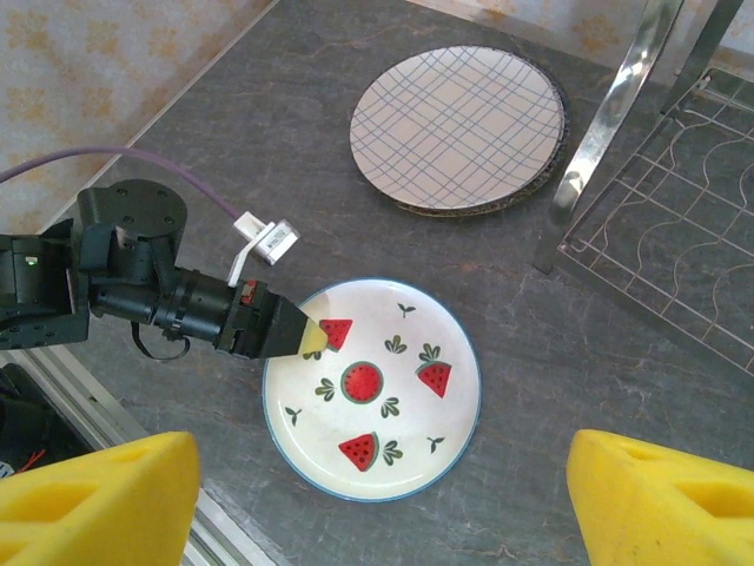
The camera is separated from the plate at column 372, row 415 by 462 mm.
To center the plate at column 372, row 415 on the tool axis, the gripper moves 9 mm left and 253 mm down.
